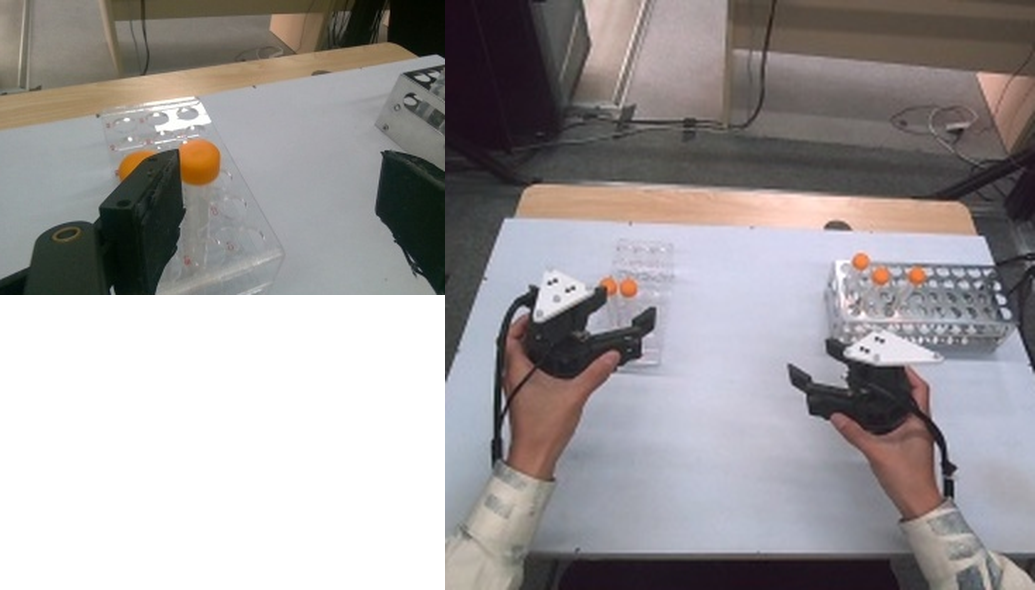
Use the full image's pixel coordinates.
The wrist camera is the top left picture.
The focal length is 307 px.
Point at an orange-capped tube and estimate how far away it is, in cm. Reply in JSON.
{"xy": [200, 182], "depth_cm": 14.2}
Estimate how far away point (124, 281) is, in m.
0.070
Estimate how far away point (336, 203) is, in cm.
29.1
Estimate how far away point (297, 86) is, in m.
0.432
